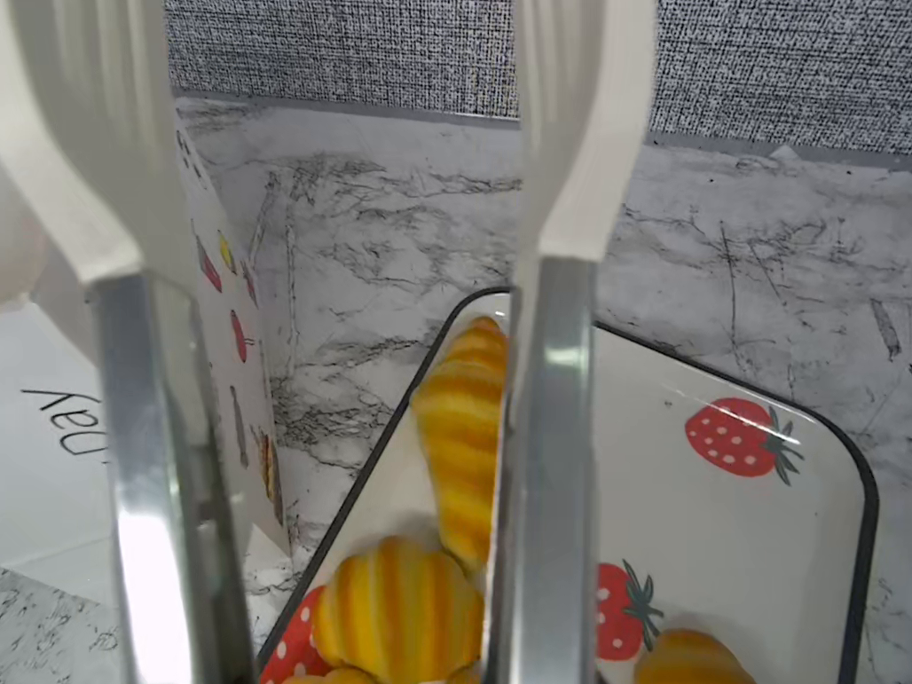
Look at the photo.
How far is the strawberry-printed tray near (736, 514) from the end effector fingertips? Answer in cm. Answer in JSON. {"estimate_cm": 34.2}
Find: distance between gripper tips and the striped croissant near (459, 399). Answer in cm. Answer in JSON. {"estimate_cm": 26.8}
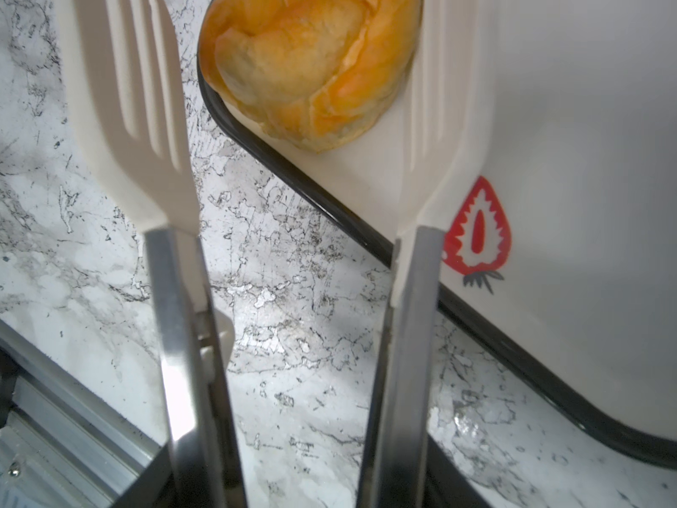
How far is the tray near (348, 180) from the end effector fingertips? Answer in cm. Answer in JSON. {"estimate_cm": 9.1}
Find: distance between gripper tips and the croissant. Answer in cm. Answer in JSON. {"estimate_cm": 10.6}
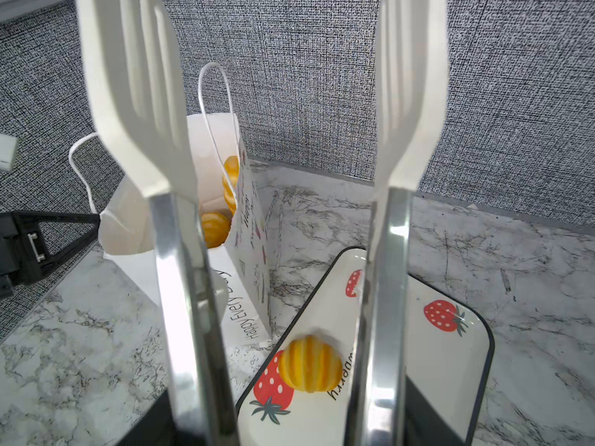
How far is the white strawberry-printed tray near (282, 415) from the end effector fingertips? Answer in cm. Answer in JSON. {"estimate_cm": 36.0}
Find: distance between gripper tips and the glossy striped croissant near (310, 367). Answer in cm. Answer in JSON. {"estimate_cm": 31.5}
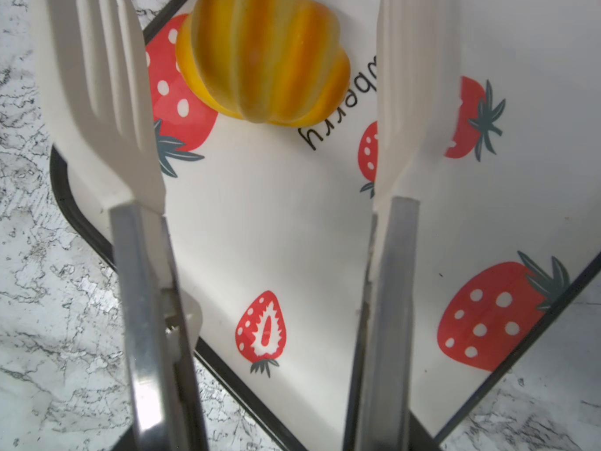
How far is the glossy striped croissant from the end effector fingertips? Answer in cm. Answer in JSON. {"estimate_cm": 12.1}
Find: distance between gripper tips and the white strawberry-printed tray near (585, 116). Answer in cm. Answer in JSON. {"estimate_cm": 22.8}
